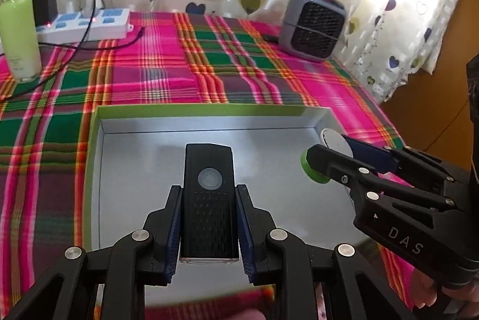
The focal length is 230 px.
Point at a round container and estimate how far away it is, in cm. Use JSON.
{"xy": [314, 175], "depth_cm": 15.8}
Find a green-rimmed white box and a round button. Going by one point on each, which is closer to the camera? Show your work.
Green-rimmed white box: at (208, 107), depth ≈ 19.2 cm
Round button: at (210, 179), depth ≈ 11.4 cm
Comparison: 11.4 < 19.2
Closer: round button
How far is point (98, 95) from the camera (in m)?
0.22
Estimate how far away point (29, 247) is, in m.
0.11
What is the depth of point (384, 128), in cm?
30.4
